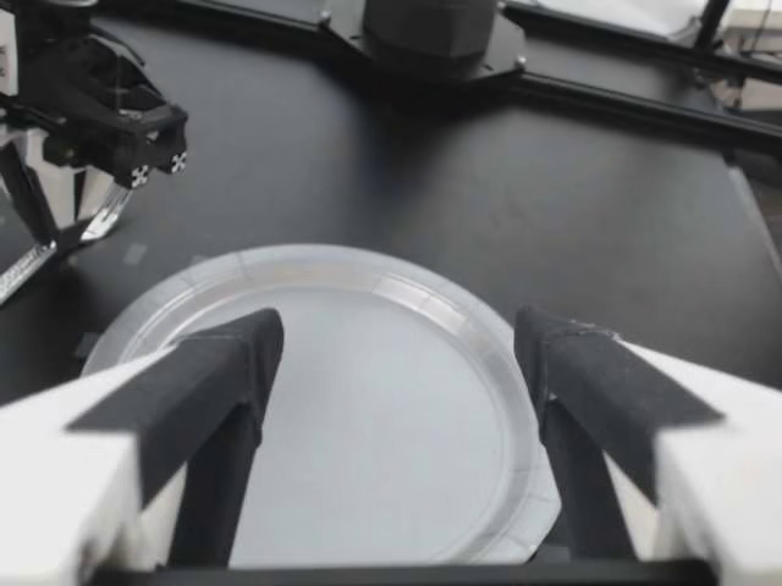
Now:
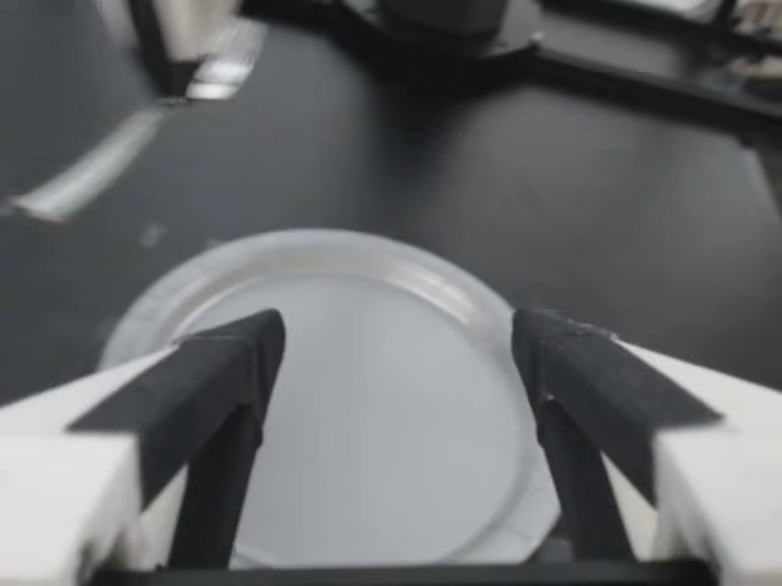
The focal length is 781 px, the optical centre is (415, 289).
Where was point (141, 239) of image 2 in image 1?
[123, 257]
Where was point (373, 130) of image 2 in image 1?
[359, 150]
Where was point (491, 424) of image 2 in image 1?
[483, 432]
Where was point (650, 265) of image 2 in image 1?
[640, 276]
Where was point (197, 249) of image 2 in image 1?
[182, 265]
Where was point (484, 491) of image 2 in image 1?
[477, 499]
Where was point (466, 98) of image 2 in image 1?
[451, 120]
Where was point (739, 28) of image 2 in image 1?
[723, 51]
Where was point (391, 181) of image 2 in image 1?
[378, 198]
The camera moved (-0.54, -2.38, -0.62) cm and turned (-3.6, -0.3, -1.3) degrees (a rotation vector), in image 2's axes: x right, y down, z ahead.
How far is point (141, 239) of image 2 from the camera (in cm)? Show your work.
Same point in image 1: (123, 257)
Lens distortion: small
Corrected for the turn = (123, 257) rotated by (3.6, 0.3, 1.3) degrees = (128, 201)
Shift in y = 201 - 239 = -38 px
Pixels from centre = 201 - 289 = -88 px
Depth = (focal length × move down - pixels from centre × move ahead) / shift = (781 × (-2.38) - (-88) × (-0.62)) / (-38) = (-1858.78 - 54.56) / (-38) = -1913.34 / (-38) = 50.4 cm
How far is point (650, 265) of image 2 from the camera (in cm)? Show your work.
Same point in image 1: (640, 276)
Lens distortion: small
Corrected for the turn = (640, 276) rotated by (3.6, 0.3, 1.3) degrees = (646, 232)
Shift in y = 232 - 265 = -33 px
Pixels from centre = 232 - 289 = -57 px
Depth = (focal length × move down - pixels from centre × move ahead) / shift = (781 × (-2.38) - (-57) × (-0.62)) / (-33) = (-1858.78 - 35.34) / (-33) = -1894.12 / (-33) = 57.4 cm
